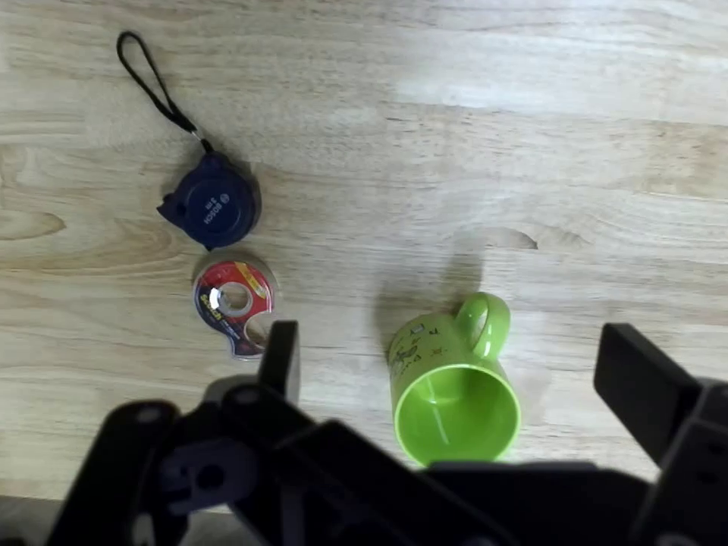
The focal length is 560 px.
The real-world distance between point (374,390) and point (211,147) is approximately 9 inches.
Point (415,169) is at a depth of 17 inches.
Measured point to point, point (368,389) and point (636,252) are 9 inches apart.
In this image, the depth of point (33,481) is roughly 20 inches.
